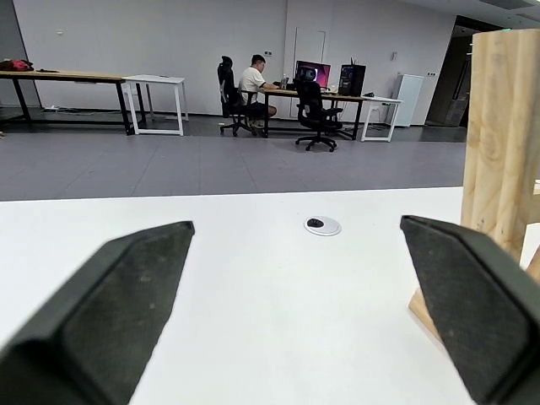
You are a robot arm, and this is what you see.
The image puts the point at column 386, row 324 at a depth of 255 mm.
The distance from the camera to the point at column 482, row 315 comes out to 58 mm.
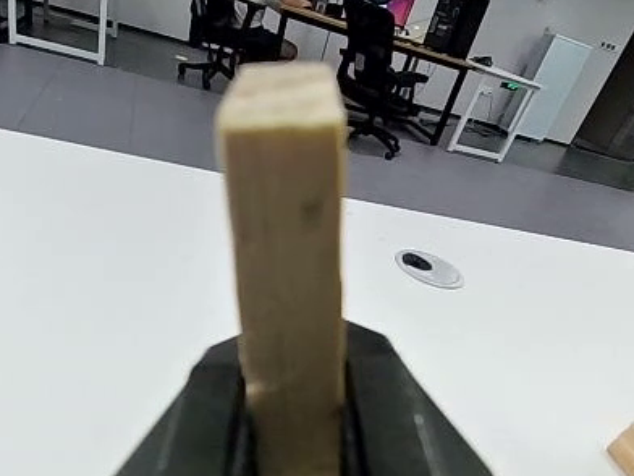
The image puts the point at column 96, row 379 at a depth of 212 mm.
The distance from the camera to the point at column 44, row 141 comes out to 424 mm.
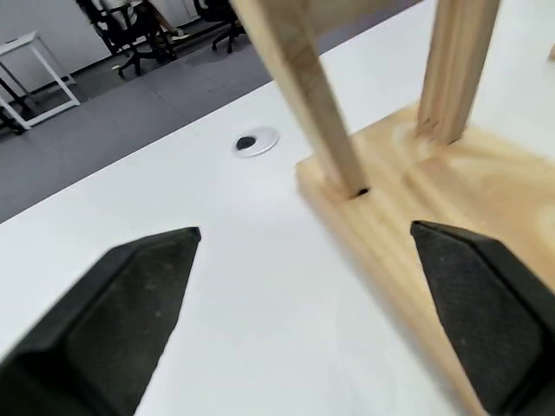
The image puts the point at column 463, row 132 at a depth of 234 mm.
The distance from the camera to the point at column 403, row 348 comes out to 149 mm.
